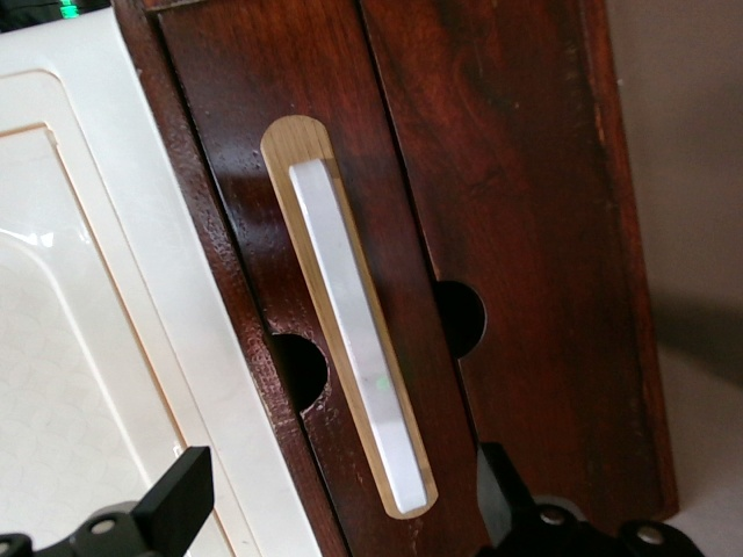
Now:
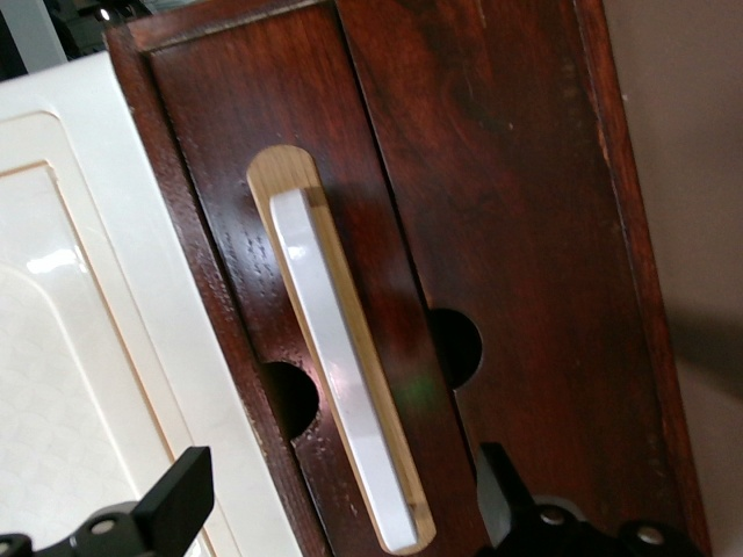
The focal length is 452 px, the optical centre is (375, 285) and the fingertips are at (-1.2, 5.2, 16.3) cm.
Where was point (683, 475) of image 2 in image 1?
[657, 434]
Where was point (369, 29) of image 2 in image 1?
[385, 2]
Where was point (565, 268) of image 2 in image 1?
[563, 243]
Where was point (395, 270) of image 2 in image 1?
[404, 244]
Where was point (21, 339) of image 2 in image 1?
[16, 313]
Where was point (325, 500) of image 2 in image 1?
[332, 470]
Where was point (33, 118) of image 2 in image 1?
[30, 77]
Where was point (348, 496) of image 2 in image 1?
[355, 464]
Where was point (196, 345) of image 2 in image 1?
[205, 317]
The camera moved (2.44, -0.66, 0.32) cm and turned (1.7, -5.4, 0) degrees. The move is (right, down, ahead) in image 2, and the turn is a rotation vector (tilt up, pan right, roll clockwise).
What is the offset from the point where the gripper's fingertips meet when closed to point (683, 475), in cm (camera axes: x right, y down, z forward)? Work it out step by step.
Match in image 1: (657, 434)
Lens distortion: small
Corrected for the turn = (657, 434) rotated by (-1.7, 5.4, 0) degrees = (724, 460)
Shift in x = 724 − 683 = 41 px
Pixels from centre = 724 − 375 = 349 px
Depth = (focal length × move right − pixels from centre × move ahead) ÷ shift = (452 × 2.44 − 349 × 0.32) ÷ 41 = (1102.88 − 111.68) ÷ 41 = 991.2 ÷ 41 = 24.2 cm
Right of the camera ≈ 16.7 cm
Down from the camera ≈ 10.2 cm
Offset = (right, down, depth) − fingertips = (16.7, 10.2, 24.2) − (-1.2, 5.2, 16.3) = (17.9, 5.0, 7.9) cm
Between the fingers? no
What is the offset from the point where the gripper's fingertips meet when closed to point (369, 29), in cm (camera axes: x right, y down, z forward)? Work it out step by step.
Match in image 1: (385, 2)
Lens distortion: small
Corrected for the turn = (385, 2) rotated by (-1.7, 5.4, 0) degrees = (427, 19)
Shift in x = 427 − 369 = 58 px
Pixels from centre = 427 − 375 = 52 px
Depth = (focal length × move right − pixels from centre × move ahead) ÷ shift = (452 × 2.44 − 52 × 0.32) ÷ 58 = (1102.88 − 16.64) ÷ 58 = 1086.24 ÷ 58 = 18.7 cm
Right of the camera = (x − centre x) × depth ÷ focal length = (369 − 375) × 18.7 ÷ 452 = -0.2 cm
Down from the camera = (y − centre y) × depth ÷ focal length = (29 − 285) × 18.7 ÷ 452 = -10.6 cm
Offset = (right, down, depth) − fingertips = (-0.2, -10.6, 18.7) − (-1.2, 5.2, 16.3) = (1.0, -15.8, 2.4) cm
Between the fingers? no
